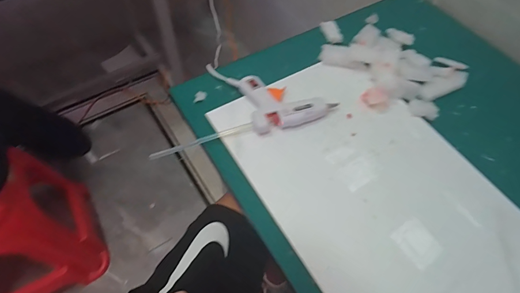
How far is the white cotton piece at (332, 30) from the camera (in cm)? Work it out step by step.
Opposite edges: (325, 21), (337, 43)
Actual span: about 4.8 cm
Span in the image = sqrt((337 - 325)^2 + (43 - 21)^2) = 25 px
Focal length: about 320 px
Depth = focal length * actual span / span in the image = 320 * 4.8 / 25 = 61.4 cm
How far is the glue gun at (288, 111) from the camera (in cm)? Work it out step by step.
Opposite edges: (238, 83), (328, 113)
Actual span: about 15.3 cm
Span in the image = sqrt((328 - 238)^2 + (113 - 83)^2) = 95 px
Depth = focal length * actual span / span in the image = 320 * 15.3 / 95 = 51.5 cm
